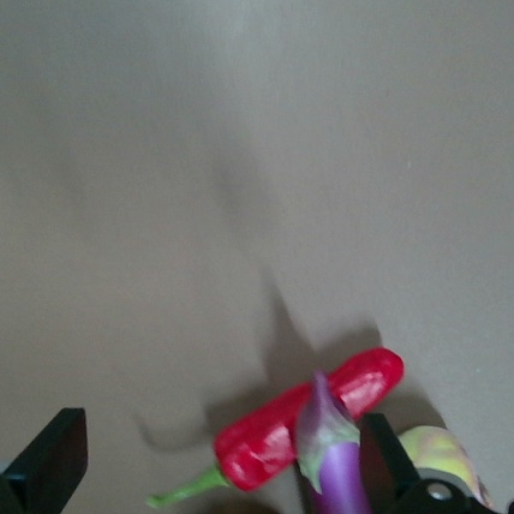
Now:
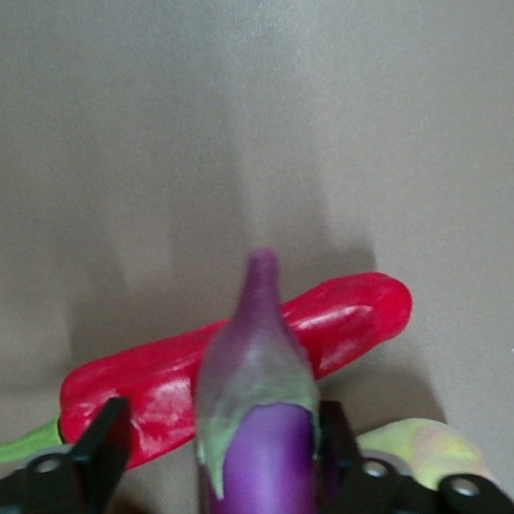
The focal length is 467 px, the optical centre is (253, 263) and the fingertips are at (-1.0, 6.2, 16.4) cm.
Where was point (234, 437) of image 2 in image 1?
[322, 463]
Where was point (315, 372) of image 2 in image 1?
[356, 421]
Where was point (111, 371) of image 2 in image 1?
[241, 433]
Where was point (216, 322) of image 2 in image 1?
[292, 389]
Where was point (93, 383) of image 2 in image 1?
[232, 442]
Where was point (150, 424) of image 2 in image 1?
[270, 459]
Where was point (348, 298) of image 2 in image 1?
[367, 368]
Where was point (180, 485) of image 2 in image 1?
[287, 486]
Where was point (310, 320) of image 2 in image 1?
[347, 385]
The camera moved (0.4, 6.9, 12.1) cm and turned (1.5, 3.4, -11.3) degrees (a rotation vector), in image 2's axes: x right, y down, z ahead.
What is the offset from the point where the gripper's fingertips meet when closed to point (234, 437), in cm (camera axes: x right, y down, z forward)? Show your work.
Match in image 1: (322, 463)
Lens distortion: small
Corrected for the turn = (322, 463) rotated by (-1.5, -3.4, 11.3) degrees = (253, 484)
Parallax in y = 484 - 437 = 47 px
Pixels from centre = 484 - 263 = 221 px
Depth = (focal length · move down - pixels from centre · move ahead) / parallax = (467 · 6.9 - 221 · 12.1) / 47 = (3222.3 - 2674.1) / 47 = 548.2 / 47 = 11.7 cm
Right of the camera = (x - centre x) · depth / focal length = (234 - 253) · 11.7 / 467 = -0.5 cm
Down from the camera = (y - centre y) · depth / focal length = (437 - 263) · 11.7 / 467 = 4.4 cm
From the fingertips = (right, down, depth) - fingertips = (-0.5, 4.4, 11.7) - (-1.0, 6.2, 16.4) = (0.5, -1.8, -4.7) cm
If I closed now, would that point be between the fingertips? no
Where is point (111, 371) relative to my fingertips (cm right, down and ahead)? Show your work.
Match in image 1: (241, 433)
Lens distortion: small
Corrected for the turn = (241, 433) rotated by (-1.5, -3.4, 11.3) degrees = (178, 439)
Parallax in y = 439 - 371 = 68 px
Pixels from centre = 439 - 263 = 176 px
Depth = (focal length · move down - pixels from centre · move ahead) / parallax = (467 · 6.9 - 176 · 12.1) / 68 = (3222.3 - 2129.6) / 68 = 1092.7 / 68 = 16.1 cm
Right of the camera = (x - centre x) · depth / focal length = (111 - 253) · 16.1 / 467 = -4.9 cm
Down from the camera = (y - centre y) · depth / focal length = (371 - 263) · 16.1 / 467 = 3.7 cm
From the fingertips = (right, down, depth) - fingertips = (-4.9, 3.7, 16.1) - (-1.0, 6.2, 16.4) = (-3.9, -2.5, -0.3) cm
If I closed now, would that point be between the fingertips? no
